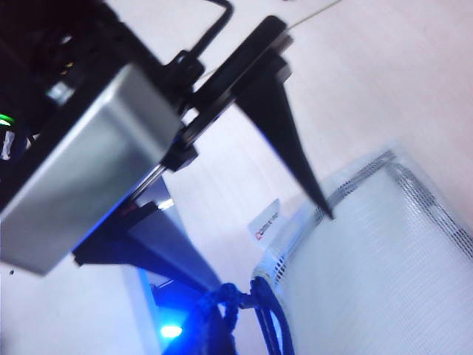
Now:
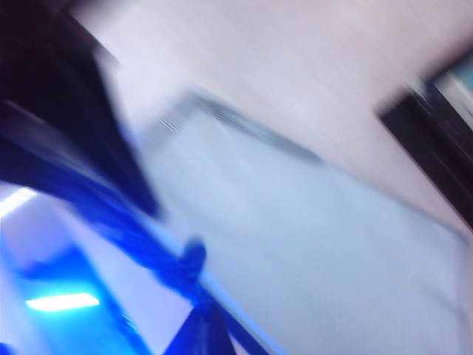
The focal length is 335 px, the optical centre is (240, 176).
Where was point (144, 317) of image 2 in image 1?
out of view
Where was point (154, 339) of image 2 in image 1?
out of view
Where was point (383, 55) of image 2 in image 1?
out of view
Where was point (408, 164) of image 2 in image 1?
out of view
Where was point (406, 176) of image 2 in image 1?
out of view
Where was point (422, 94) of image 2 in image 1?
out of view
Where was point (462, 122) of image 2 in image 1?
out of view
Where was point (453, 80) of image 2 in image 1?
out of view
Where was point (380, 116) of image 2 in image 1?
out of view
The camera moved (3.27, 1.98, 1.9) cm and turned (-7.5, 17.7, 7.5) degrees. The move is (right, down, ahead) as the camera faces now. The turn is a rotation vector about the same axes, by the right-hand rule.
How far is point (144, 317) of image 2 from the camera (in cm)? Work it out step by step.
Same point in image 1: out of view, so can't triangulate
Estimated depth ≈ 31.1 cm
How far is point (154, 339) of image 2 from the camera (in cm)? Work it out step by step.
Same point in image 1: out of view, so can't triangulate
Estimated depth ≈ 30.8 cm
